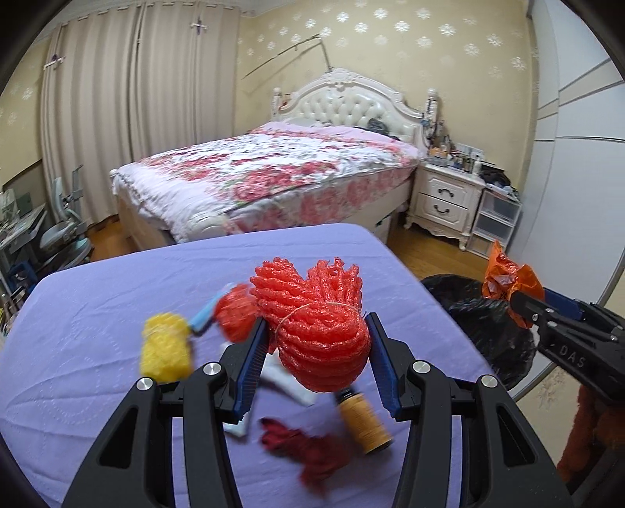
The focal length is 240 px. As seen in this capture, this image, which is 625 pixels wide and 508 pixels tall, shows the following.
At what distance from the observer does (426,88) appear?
59.55 inches

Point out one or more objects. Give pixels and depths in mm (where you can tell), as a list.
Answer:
- amber bottle (363,420): 148 mm
- bin (488,328): 387 mm
- yellow foam net (166,350)
- orange bag (508,279): 154 mm
- purple tablecloth (98,321)
- red foam net (318,328)

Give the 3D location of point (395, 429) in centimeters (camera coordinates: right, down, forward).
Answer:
(6.6, 13.8, 15.5)

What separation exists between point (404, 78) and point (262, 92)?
6.105ft

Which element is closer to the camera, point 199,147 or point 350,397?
point 350,397

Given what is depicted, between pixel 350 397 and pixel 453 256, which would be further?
pixel 453 256

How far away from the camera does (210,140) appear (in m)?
2.525

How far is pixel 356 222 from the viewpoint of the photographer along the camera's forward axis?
1116 millimetres

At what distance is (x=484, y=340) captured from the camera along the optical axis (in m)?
0.389

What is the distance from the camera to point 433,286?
0.436 meters

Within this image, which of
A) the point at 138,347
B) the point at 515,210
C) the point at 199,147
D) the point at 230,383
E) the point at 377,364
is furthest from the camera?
the point at 199,147

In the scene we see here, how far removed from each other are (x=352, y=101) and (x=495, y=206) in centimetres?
156.8

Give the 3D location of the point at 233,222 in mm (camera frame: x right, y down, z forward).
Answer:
(-198, -96, 547)

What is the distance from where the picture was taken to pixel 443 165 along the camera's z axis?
1532 mm

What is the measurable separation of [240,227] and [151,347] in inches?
17.20

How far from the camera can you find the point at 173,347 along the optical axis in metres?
0.172

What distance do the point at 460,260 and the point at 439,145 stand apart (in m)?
0.984

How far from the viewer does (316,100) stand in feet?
6.867
